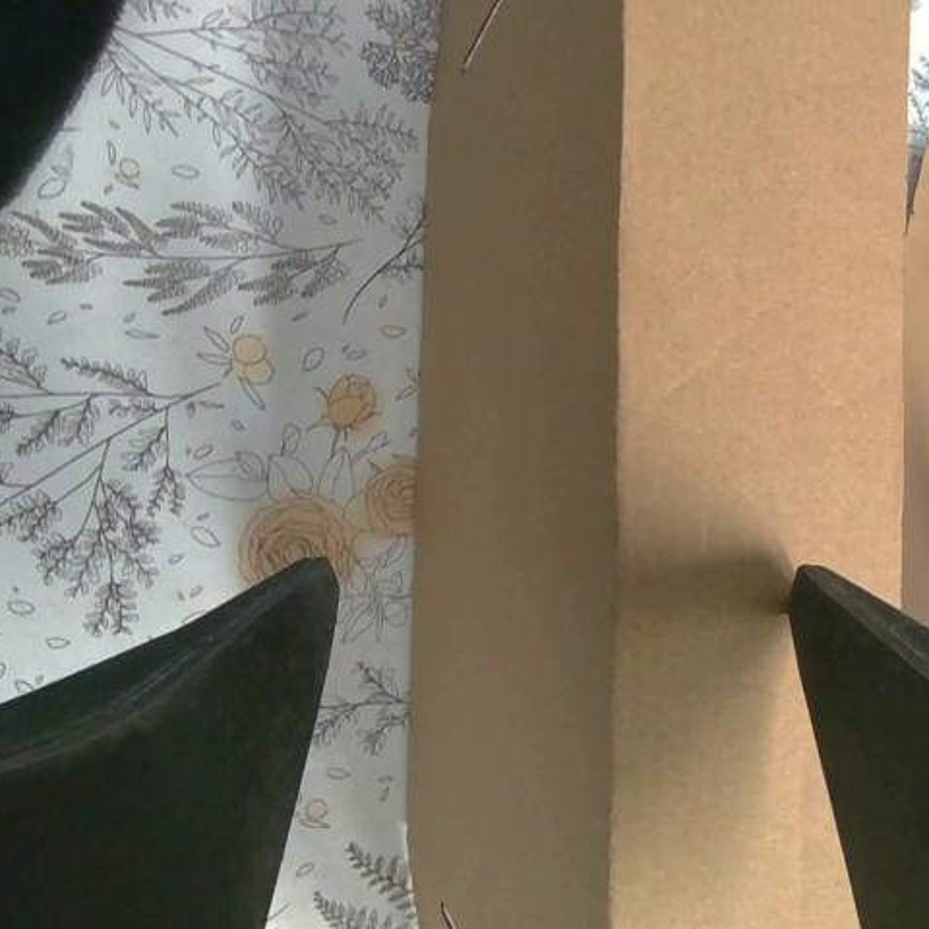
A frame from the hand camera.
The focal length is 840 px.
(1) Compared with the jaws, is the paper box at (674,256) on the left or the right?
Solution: The answer is right.
